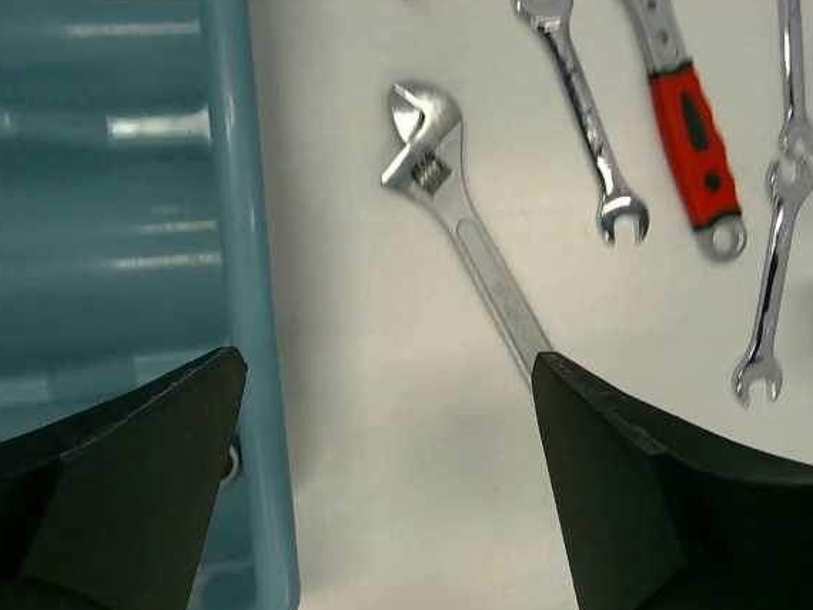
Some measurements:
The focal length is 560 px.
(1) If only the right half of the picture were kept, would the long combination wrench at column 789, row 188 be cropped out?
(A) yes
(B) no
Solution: B
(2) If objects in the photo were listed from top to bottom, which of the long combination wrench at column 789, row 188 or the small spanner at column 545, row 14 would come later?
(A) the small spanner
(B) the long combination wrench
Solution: B
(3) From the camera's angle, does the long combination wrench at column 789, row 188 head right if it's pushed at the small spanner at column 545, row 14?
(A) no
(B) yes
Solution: A
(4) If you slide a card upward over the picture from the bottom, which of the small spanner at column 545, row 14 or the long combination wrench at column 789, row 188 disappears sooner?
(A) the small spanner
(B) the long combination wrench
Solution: B
